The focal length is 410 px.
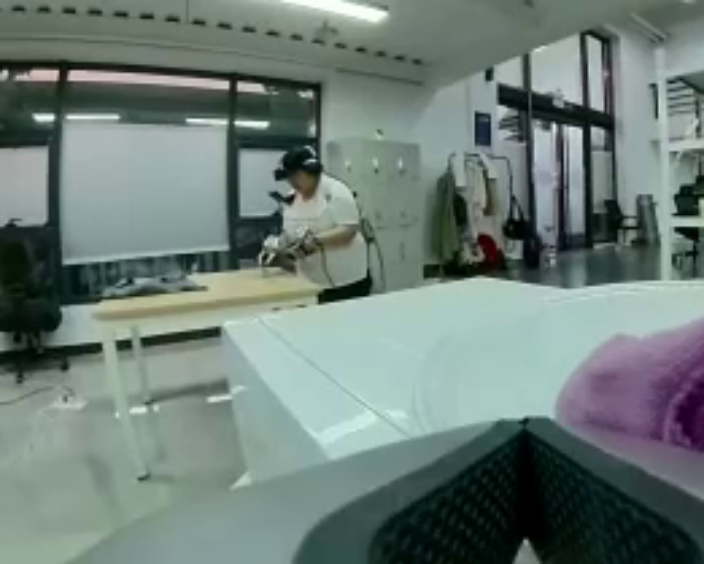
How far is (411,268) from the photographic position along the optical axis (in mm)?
4391

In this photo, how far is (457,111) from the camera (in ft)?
16.110

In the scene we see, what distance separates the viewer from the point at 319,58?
4.136m

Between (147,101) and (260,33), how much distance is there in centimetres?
128.4

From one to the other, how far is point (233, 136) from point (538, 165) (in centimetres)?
381.9

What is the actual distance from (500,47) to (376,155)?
166.2 cm

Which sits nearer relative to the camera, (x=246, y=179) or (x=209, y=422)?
(x=209, y=422)

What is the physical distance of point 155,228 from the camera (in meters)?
4.173

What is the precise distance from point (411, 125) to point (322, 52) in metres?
1.339

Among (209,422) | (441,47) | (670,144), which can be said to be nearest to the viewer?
(670,144)

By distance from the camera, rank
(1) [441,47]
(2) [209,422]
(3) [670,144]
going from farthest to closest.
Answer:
(1) [441,47] > (2) [209,422] > (3) [670,144]

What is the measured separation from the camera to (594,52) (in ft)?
14.723

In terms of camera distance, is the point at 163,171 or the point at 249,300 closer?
the point at 249,300

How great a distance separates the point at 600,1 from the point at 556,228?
11.486 ft

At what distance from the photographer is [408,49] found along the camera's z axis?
161.94 inches

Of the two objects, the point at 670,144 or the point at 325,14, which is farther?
the point at 325,14

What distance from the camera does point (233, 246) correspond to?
447.7 cm

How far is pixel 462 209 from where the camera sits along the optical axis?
4.711 meters

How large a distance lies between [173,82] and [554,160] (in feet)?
15.667

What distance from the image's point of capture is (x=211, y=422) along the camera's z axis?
2.583 m

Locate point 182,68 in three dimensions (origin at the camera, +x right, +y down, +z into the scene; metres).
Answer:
(-1.821, -2.019, 3.944)

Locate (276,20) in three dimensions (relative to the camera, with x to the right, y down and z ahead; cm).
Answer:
(-86.1, -237.9, 356.0)

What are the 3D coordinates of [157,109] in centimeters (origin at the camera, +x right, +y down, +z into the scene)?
(-200.6, -160.2, 398.6)
